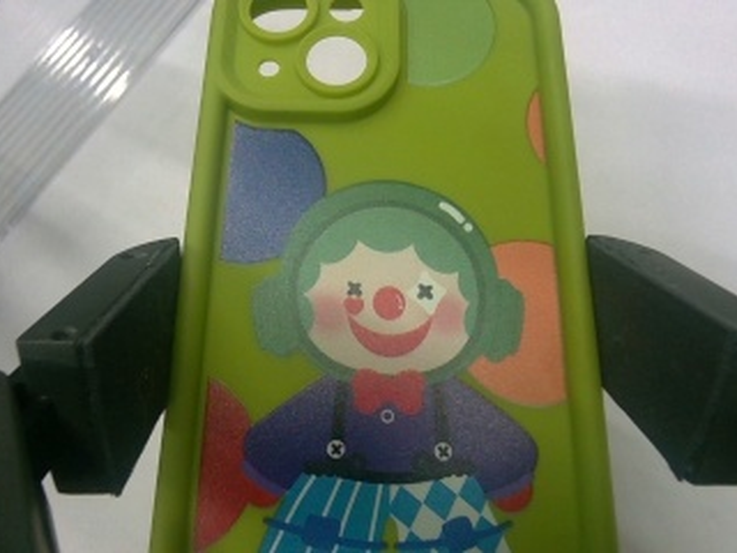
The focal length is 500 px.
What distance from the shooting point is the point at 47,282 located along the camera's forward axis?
0.738ft

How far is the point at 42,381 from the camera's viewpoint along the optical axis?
60mm

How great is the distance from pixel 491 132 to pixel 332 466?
64 mm

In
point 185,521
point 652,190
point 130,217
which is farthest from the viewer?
point 130,217

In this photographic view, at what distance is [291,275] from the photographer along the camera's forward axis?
0.083 m

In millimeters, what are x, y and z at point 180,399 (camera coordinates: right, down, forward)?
(-29, 19, 77)

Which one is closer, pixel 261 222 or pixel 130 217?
pixel 261 222

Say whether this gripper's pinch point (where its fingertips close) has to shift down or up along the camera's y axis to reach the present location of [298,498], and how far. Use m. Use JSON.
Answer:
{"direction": "down", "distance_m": 0.027}

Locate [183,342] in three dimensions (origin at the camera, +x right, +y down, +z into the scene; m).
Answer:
(-0.030, 0.011, 0.080)

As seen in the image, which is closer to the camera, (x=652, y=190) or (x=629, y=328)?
(x=629, y=328)

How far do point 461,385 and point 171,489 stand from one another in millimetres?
47

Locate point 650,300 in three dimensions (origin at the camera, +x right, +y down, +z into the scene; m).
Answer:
(0.042, 0.004, 0.076)

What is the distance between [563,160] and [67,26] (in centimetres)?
35.3

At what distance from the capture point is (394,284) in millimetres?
84

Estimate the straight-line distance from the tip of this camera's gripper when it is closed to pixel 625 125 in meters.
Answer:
0.120

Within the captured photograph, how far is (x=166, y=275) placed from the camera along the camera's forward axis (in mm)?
79

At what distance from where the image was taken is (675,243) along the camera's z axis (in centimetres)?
15.4

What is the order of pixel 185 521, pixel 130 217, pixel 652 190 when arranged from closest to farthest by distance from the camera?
pixel 185 521
pixel 652 190
pixel 130 217

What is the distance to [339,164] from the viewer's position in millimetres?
90

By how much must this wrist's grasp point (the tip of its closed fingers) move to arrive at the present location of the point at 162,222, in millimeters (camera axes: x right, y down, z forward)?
(-96, -31, 106)

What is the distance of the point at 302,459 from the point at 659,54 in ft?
0.622

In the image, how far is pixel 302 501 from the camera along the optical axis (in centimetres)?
7.4

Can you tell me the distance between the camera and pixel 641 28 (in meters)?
0.190

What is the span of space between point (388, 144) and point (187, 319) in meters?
0.047

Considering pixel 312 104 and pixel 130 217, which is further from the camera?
pixel 130 217

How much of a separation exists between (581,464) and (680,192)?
11.9 centimetres

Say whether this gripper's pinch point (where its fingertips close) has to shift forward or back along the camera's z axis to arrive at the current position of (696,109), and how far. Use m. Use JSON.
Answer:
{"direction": "forward", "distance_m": 0.057}
